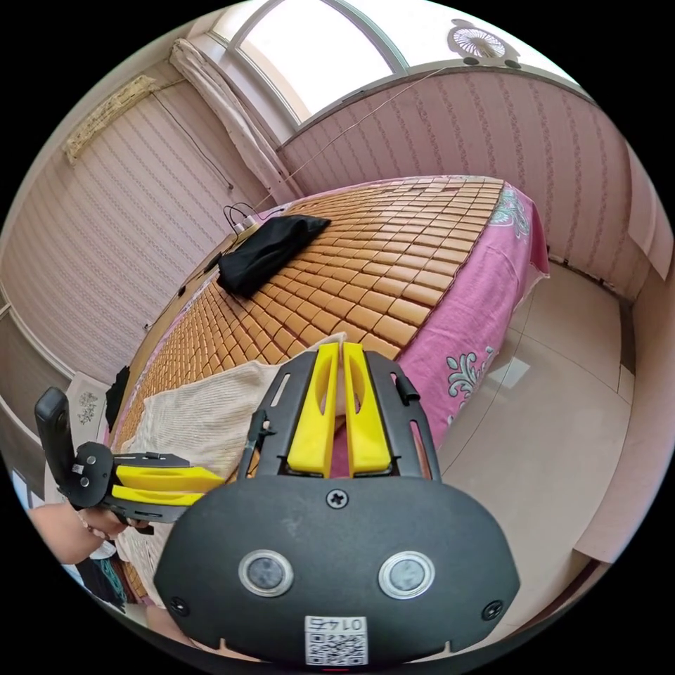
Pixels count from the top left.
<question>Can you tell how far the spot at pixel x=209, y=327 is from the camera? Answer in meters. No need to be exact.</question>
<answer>0.53 meters</answer>
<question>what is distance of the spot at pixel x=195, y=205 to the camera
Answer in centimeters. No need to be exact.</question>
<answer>137 centimeters</answer>
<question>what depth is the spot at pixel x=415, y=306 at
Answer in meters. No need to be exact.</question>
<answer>0.22 meters</answer>
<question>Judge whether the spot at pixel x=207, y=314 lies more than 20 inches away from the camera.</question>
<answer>yes</answer>
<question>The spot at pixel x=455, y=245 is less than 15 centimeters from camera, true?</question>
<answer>no</answer>
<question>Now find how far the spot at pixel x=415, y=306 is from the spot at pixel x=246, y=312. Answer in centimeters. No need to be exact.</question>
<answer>37 centimeters</answer>
